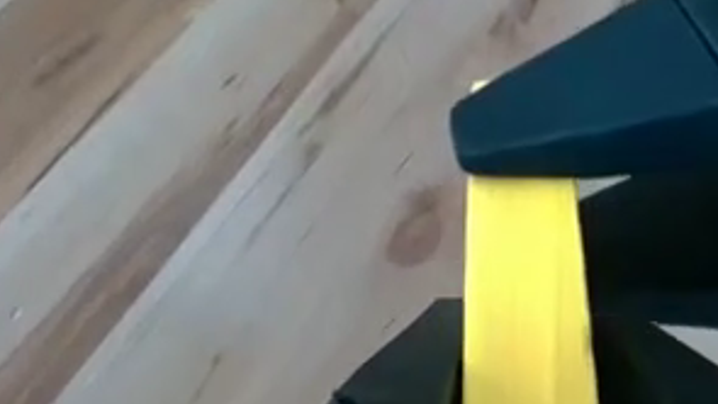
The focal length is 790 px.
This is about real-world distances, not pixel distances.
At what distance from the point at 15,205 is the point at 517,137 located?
0.634 feet

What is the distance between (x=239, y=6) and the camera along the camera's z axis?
0.299 metres

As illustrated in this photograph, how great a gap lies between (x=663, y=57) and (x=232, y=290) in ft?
0.627

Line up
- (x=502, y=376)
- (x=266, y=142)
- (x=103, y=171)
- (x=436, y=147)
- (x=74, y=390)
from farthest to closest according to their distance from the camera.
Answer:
(x=436, y=147) > (x=266, y=142) > (x=103, y=171) > (x=74, y=390) > (x=502, y=376)

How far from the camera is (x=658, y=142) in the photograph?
3.88 inches

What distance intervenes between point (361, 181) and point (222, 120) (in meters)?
0.054

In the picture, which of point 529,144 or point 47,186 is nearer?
point 529,144

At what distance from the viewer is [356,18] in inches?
12.47

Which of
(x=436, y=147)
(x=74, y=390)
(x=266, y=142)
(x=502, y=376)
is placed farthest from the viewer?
(x=436, y=147)

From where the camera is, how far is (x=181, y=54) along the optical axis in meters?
0.285

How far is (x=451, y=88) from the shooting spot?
0.325m

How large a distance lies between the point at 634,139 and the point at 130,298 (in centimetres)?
19.4

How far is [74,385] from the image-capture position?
0.802 ft

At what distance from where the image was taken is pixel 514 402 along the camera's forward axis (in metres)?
0.083

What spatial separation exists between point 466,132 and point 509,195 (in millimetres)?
11

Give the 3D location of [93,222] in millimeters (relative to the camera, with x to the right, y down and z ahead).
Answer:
(-82, 6, 259)

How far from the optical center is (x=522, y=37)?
1.143ft

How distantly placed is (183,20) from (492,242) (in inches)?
8.54

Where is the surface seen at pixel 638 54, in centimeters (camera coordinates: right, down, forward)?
(3.9, -2.1, 10.6)

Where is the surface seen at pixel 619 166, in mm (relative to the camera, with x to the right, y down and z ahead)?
(35, -5, 102)

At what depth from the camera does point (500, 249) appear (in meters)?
0.098

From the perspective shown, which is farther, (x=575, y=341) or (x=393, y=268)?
(x=393, y=268)

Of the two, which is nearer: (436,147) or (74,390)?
(74,390)
